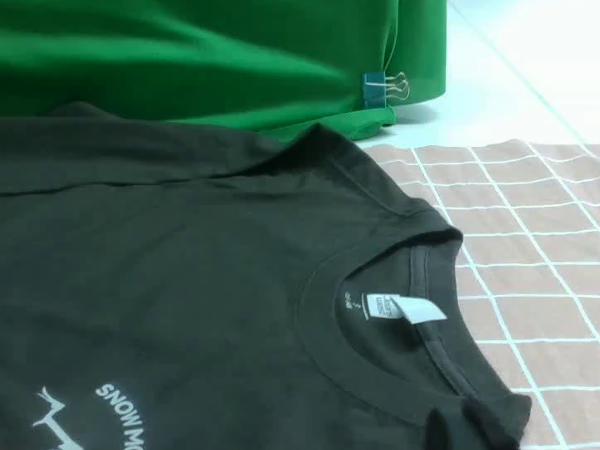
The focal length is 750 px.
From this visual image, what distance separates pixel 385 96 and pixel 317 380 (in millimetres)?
360

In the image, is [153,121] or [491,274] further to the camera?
[153,121]

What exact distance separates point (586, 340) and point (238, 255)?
0.216 meters

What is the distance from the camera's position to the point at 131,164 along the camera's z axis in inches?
23.82

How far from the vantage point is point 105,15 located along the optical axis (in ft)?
2.096

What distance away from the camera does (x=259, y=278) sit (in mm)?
470

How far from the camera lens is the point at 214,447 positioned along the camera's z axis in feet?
1.131

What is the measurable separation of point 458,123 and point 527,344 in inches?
13.20

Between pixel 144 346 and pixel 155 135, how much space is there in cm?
25.8

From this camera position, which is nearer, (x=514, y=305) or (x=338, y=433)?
(x=338, y=433)

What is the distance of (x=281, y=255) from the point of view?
1.623 ft

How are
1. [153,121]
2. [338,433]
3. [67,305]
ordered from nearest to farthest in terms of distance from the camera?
[338,433], [67,305], [153,121]

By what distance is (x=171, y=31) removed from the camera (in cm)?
64.7

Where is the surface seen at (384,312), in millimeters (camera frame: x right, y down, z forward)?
(49, 51, 440)

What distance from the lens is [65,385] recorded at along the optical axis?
1.242 feet

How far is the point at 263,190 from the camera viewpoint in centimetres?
57.5

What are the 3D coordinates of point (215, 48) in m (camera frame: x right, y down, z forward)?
(-0.073, -0.151, 0.651)

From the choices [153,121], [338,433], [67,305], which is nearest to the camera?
[338,433]

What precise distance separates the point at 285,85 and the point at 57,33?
199mm

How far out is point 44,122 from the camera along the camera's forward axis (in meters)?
0.630

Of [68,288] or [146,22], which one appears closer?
[68,288]

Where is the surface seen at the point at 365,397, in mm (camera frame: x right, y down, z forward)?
(33, 87, 376)

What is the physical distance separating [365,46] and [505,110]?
0.174m
